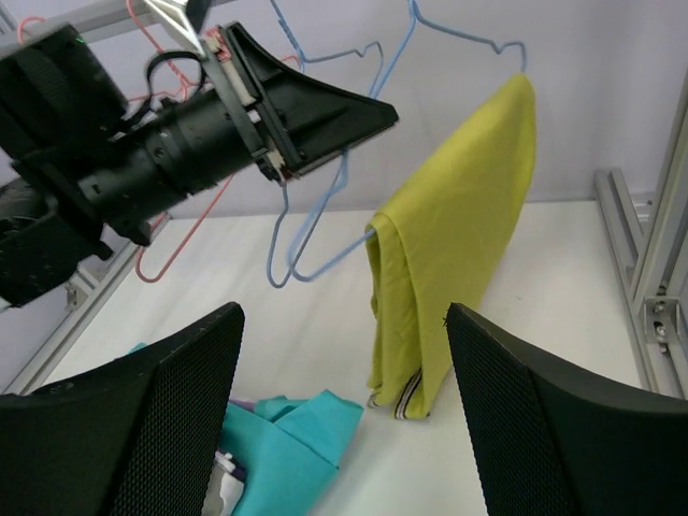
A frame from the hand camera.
depth check: the spot at pixel (614, 287) vs the spot at pixel (520, 440), which is farther
=> spot at pixel (614, 287)
Find the depth of the spot at pixel (418, 310). Use centimetres. Leave out the unit.
=> 40.5
The spot at pixel (369, 481) and the spot at pixel (388, 49): which one is nearer to the camera?
=> spot at pixel (369, 481)
please estimate depth for the spot at pixel (267, 374)
Use centimetres. Leave out the unit.
=> 66.4
What depth would a depth sensor at the camera report for the spot at pixel (32, 485) (centimetres)? Leave out the unit.
=> 5.7
